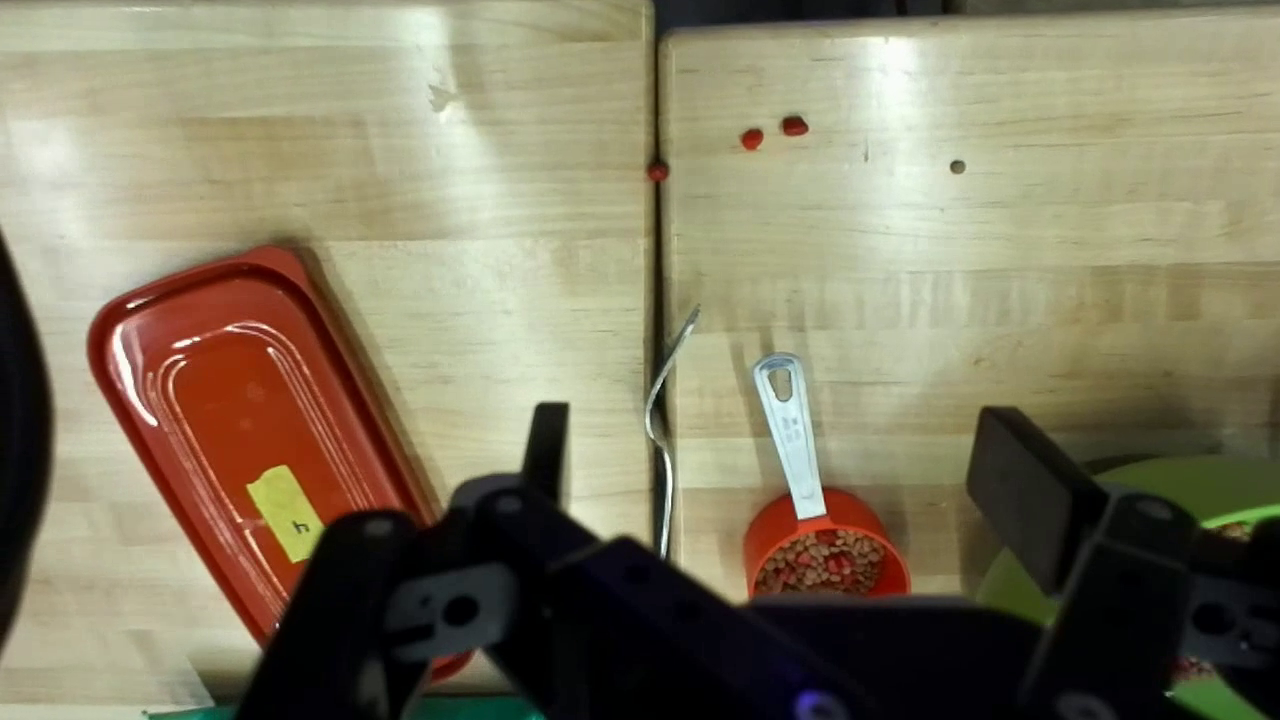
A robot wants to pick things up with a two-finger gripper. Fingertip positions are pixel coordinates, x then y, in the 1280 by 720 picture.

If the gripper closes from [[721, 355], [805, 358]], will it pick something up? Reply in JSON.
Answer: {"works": false, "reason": "off_balance"}

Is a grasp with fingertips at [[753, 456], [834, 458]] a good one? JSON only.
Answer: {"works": true}

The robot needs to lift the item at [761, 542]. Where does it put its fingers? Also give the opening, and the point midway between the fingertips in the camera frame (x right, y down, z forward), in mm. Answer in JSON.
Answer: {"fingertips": [[756, 463], [833, 436]], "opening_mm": 37, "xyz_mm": [71, 41, 338]}

